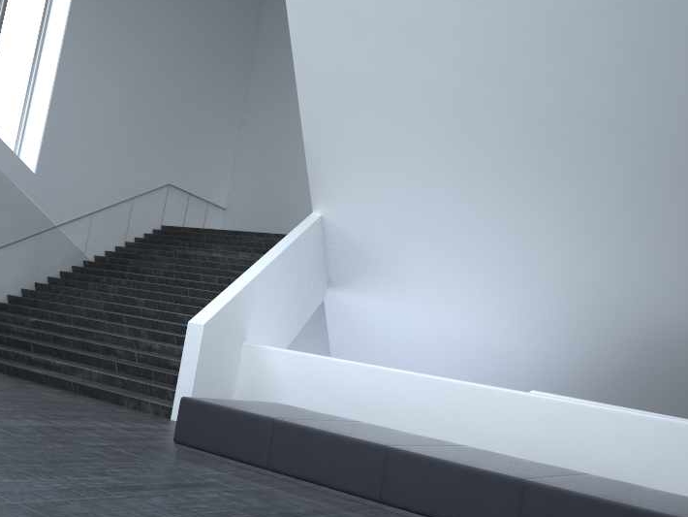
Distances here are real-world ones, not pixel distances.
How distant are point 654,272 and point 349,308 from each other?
7.84m

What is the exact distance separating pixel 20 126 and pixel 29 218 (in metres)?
1.97

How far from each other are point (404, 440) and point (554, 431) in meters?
3.14

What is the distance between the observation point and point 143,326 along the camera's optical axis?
14.7m

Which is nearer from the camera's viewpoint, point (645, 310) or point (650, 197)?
point (650, 197)

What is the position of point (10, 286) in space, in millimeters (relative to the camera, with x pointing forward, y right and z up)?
(17117, -6742, -571)

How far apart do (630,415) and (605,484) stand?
300 cm

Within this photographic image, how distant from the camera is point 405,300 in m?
16.9

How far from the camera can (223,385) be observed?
12.2 metres

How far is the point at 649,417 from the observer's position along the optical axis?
373 inches

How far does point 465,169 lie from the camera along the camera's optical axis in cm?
1317

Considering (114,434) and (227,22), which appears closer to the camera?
(114,434)

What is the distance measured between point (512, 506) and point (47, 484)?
10.8ft

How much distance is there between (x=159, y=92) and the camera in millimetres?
21366

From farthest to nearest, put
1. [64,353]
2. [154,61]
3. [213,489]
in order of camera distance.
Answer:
[154,61] > [64,353] > [213,489]

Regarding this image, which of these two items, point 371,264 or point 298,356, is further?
point 371,264

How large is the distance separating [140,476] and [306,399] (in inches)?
207

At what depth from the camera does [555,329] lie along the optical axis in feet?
47.1

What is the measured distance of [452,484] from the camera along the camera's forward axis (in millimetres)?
6511

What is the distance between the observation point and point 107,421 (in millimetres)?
9800

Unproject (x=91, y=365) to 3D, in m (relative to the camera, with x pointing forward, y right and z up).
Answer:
(13.18, -3.89, -1.64)

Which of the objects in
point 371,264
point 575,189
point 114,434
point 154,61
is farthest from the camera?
point 154,61

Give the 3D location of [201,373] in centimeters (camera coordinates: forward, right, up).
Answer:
(1120, -186, -150)
